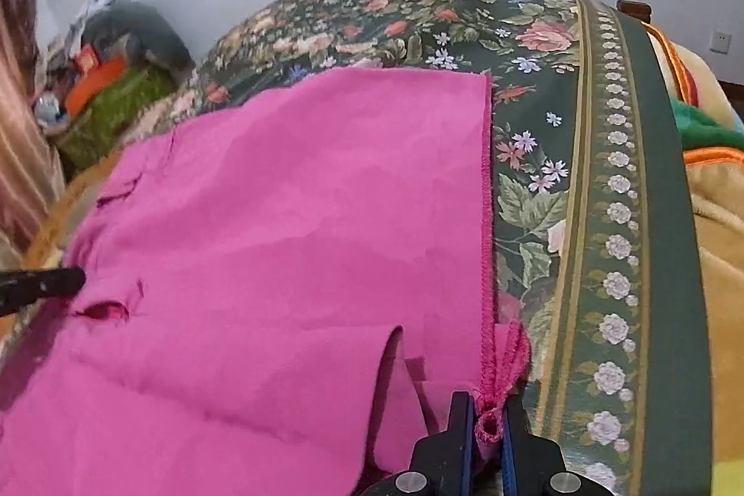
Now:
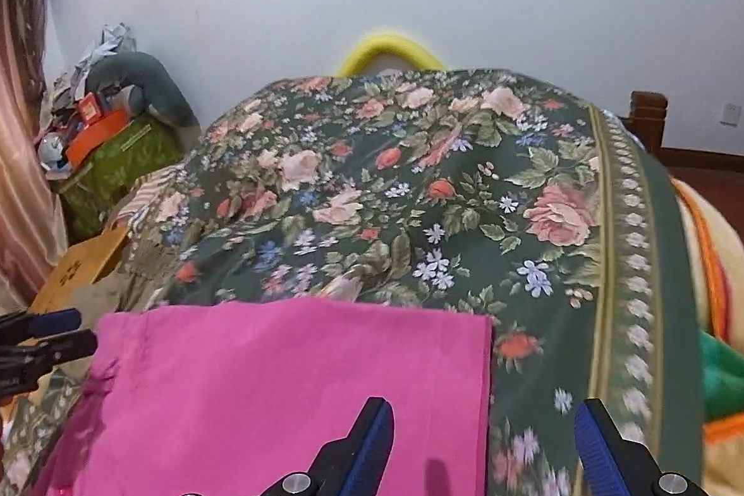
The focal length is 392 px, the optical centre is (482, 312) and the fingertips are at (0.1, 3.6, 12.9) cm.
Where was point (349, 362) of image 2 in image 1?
[369, 109]
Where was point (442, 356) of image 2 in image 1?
[450, 96]
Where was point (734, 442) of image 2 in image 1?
[714, 166]
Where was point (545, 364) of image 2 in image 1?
[538, 98]
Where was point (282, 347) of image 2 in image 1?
[312, 105]
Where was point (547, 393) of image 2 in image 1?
[541, 114]
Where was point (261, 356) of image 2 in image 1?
[291, 111]
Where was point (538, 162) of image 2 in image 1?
[526, 11]
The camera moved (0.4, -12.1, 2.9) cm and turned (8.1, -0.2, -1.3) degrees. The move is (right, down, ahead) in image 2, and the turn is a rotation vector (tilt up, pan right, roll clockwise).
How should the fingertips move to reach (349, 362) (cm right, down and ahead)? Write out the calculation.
Same point in image 1: (369, 109)
Lens distortion: too large to triangulate
Depth by eye ~ 19.0 cm
Right of the camera ~ -6.7 cm
Down from the camera ~ 2.6 cm
Offset = (right, down, depth) - fingertips = (-6.7, 2.6, 19.0) - (0.1, 3.6, 12.9) = (-6.8, -1.0, 6.1) cm
Would the fingertips close on that exact spot? no
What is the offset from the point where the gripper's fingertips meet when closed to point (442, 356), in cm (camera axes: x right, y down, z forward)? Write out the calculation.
Same point in image 1: (450, 96)
Lens distortion: too large to triangulate
Depth by eye ~ 19.4 cm
Right of the camera = (x - centre x) * depth / focal length = (442 - 482) * 19.4 / 392 = -2.0 cm
Down from the camera = (y - centre y) * depth / focal length = (356 - 312) * 19.4 / 392 = 2.2 cm
Offset = (right, down, depth) - fingertips = (-2.0, 2.2, 19.4) - (0.1, 3.6, 12.9) = (-2.1, -1.4, 6.5) cm
Would the fingertips close on that exact spot? no
